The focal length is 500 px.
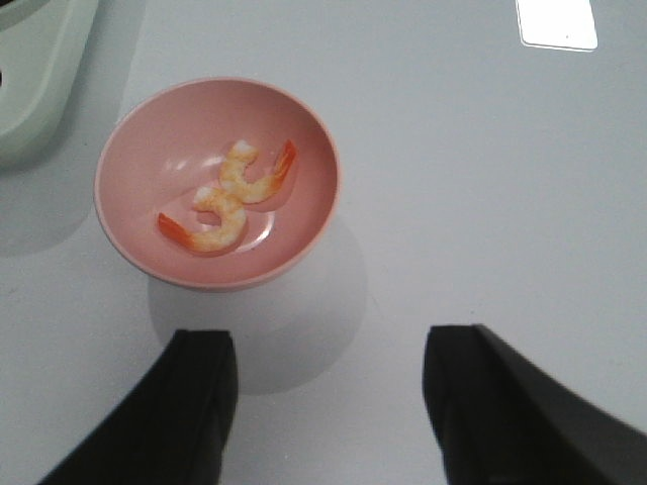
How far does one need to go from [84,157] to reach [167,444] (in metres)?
0.308

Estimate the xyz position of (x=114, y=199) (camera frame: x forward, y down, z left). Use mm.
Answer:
(276, -17, 114)

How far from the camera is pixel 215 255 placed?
0.310 meters

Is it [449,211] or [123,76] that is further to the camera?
[123,76]

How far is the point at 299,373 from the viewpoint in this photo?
29.4cm

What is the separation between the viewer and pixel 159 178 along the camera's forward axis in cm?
31.2

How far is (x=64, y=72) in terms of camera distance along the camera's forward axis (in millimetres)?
310

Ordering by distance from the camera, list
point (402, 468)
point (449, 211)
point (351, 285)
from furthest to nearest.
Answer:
point (449, 211) → point (351, 285) → point (402, 468)

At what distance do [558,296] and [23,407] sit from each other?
1.065ft

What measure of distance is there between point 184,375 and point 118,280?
23.3cm

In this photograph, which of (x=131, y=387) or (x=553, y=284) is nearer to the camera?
(x=131, y=387)

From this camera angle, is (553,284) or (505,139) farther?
(505,139)

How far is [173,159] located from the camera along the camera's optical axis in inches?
12.49

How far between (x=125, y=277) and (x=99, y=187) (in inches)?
2.73

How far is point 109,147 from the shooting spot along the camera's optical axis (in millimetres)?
279

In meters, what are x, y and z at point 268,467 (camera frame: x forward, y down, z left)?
(0.273, 0.129, 0.028)

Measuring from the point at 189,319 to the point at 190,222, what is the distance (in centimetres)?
6.0

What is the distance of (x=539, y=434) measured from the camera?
0.254 ft

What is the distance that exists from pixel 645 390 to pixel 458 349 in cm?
27.1

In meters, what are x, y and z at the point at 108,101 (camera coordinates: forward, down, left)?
(0.364, -0.094, 0.154)

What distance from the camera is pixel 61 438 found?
273 millimetres

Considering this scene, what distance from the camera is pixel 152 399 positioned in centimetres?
9.3

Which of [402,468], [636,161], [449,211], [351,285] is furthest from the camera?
[636,161]
